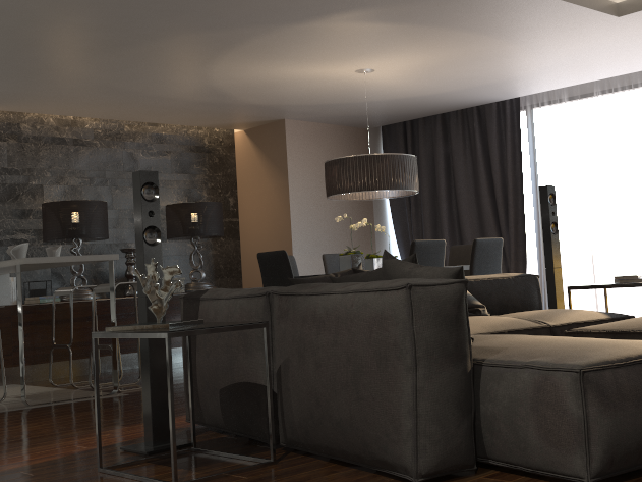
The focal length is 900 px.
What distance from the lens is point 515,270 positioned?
31.6ft

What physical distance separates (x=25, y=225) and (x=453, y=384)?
6814 mm

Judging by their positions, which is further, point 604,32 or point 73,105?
point 73,105

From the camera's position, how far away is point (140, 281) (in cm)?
384

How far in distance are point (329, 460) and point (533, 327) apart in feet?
5.29

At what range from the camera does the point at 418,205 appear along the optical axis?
416 inches

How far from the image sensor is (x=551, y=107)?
9.49 m

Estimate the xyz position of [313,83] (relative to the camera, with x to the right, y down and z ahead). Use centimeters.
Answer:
(-6, -143, 813)

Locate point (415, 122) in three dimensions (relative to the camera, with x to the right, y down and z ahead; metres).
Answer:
(1.14, -1.41, 10.62)

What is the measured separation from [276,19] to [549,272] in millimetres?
2565

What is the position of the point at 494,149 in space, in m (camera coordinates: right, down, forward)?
(1.92, -1.01, 9.72)

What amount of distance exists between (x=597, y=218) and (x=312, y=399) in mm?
6387

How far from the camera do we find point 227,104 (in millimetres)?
8924

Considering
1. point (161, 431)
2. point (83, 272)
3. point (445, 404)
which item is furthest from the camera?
point (83, 272)

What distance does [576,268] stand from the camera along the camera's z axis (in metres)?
9.23

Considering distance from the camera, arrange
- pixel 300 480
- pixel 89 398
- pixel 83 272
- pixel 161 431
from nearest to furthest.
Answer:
pixel 300 480, pixel 161 431, pixel 89 398, pixel 83 272

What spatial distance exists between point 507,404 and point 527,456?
0.60ft

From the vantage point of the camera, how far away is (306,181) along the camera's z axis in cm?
1000

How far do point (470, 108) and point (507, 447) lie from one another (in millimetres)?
7387

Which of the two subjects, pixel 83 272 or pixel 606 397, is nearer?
pixel 606 397

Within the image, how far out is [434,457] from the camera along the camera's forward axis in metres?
3.00

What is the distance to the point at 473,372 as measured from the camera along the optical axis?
125 inches

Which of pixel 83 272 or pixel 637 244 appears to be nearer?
pixel 637 244
